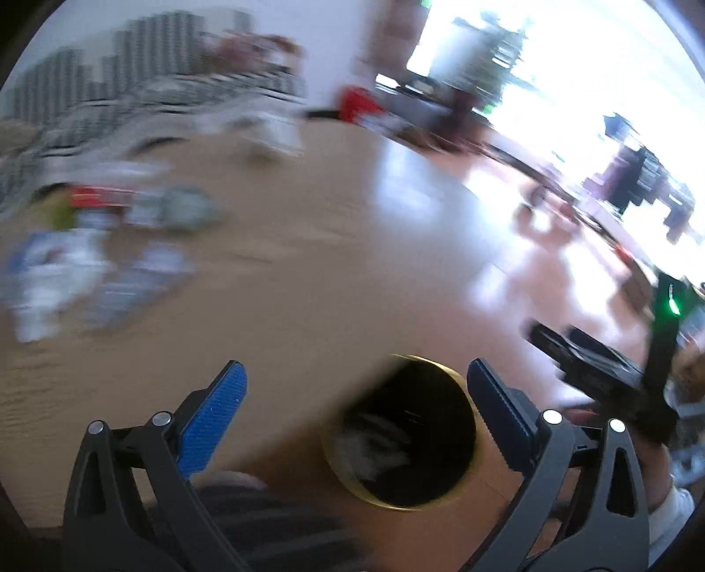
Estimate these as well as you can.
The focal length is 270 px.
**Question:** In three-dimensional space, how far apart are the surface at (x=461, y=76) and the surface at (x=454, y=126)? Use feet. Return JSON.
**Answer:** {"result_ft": 1.7}

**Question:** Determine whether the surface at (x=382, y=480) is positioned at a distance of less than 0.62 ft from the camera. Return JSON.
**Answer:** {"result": false}

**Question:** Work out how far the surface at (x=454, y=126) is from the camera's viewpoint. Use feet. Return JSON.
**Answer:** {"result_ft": 6.8}

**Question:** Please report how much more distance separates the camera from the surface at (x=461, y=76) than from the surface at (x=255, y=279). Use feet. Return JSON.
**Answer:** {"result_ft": 4.9}

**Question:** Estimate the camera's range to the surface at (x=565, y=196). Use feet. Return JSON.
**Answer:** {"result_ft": 5.4}

